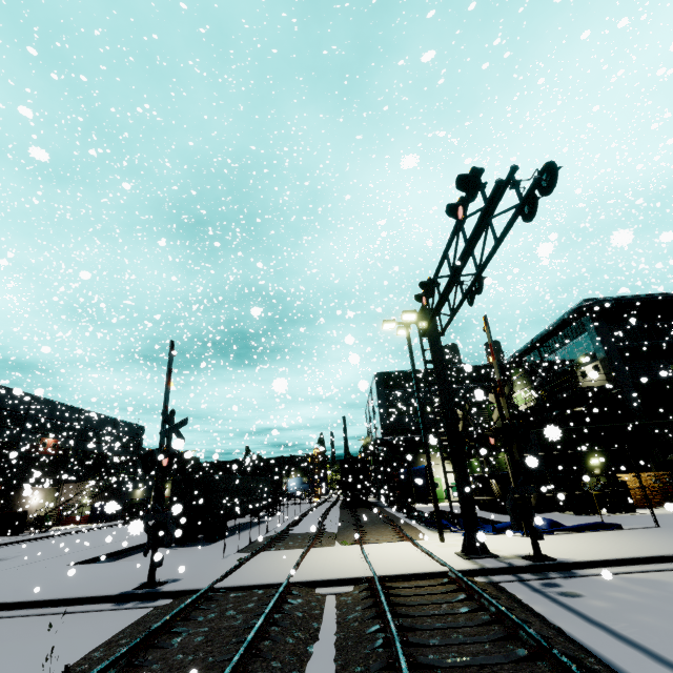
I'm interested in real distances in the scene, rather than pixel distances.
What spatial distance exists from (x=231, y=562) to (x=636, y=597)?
1193cm

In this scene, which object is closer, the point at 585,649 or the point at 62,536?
the point at 585,649

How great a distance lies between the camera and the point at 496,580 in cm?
881

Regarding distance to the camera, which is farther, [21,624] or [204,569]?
[204,569]

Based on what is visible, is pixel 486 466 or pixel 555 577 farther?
pixel 486 466

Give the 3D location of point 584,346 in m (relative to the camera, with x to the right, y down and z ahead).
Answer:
(20.84, 0.84, 28.31)

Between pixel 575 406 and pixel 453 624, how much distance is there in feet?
98.8

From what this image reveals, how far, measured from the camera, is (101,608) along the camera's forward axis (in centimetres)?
886

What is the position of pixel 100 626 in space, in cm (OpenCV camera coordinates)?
(-546, 670, 778)

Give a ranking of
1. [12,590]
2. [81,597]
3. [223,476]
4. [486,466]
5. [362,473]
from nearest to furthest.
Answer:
[81,597] < [12,590] < [223,476] < [486,466] < [362,473]

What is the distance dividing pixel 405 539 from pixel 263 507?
70.0ft

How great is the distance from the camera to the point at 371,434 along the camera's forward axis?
5466 centimetres

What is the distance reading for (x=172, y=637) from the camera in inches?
258

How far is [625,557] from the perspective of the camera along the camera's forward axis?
9.26 metres

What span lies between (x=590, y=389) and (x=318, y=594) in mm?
25975

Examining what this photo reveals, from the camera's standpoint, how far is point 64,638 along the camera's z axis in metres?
7.20

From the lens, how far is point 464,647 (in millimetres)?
5461

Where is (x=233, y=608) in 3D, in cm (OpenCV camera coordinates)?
(-241, 640, 793)

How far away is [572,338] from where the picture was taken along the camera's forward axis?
29.5 metres

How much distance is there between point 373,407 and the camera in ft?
159

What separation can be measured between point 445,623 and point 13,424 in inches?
2014

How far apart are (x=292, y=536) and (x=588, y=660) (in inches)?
610

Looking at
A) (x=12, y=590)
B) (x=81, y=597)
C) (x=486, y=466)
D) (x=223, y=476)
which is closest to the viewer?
(x=81, y=597)
